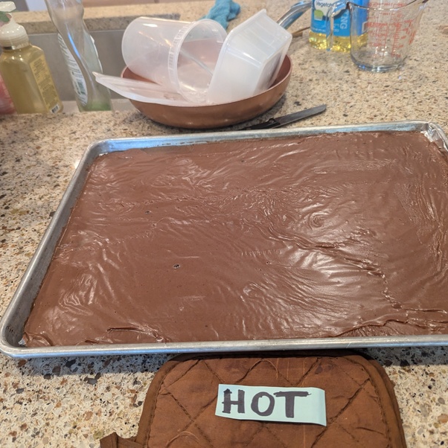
**Question:** Determine the physical width of the white plastic container seen at <174, 53>. Use mm. Number only.
**Answer:** 103

**Question:** Give me the range from the camera to the white plastic container seen at <174, 53>. Use mm. Number only.
**Answer:** 739

